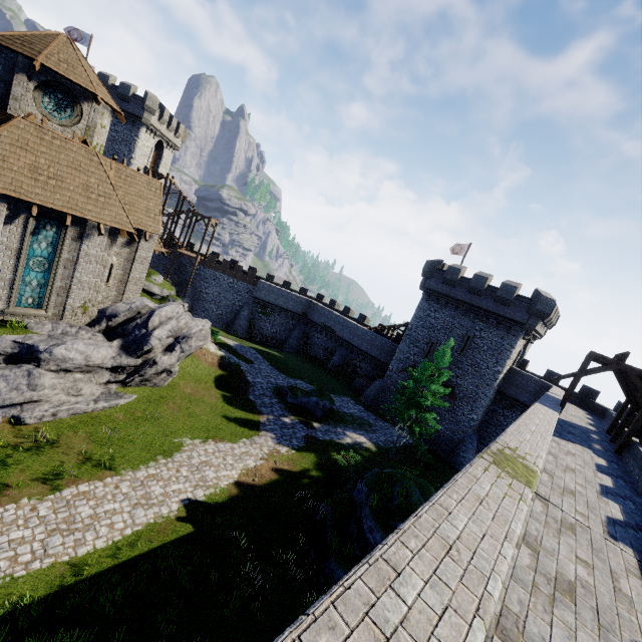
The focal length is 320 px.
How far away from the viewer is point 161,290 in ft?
95.7

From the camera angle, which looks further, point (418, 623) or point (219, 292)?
point (219, 292)

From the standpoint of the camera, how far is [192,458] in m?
17.4

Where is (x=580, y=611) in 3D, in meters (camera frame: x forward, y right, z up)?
(4.72, 3.81, -4.27)

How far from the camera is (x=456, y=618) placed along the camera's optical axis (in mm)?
2635

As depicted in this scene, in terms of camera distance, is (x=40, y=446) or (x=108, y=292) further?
(x=108, y=292)

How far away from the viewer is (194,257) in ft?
147

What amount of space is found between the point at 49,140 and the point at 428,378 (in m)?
26.3

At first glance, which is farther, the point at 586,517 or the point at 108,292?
the point at 108,292

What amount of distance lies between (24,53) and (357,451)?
29.6 meters

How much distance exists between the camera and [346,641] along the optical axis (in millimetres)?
2145

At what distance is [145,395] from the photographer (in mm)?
19859

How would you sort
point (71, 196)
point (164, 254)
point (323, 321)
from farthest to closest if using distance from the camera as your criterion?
point (323, 321)
point (164, 254)
point (71, 196)

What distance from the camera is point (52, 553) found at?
10859 millimetres

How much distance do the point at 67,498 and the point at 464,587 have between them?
15713 millimetres

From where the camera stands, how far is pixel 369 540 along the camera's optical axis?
14344 mm

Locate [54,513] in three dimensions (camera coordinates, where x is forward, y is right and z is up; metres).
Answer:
(12.05, -10.00, -7.21)

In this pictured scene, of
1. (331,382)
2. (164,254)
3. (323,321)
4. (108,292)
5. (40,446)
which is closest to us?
(40,446)

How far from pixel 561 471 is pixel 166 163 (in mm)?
55592

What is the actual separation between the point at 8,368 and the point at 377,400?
97.9ft

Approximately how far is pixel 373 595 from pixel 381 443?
27.0 metres

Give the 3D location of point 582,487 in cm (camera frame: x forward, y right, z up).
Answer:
(982, 799, -508)

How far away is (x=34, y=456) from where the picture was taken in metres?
13.6
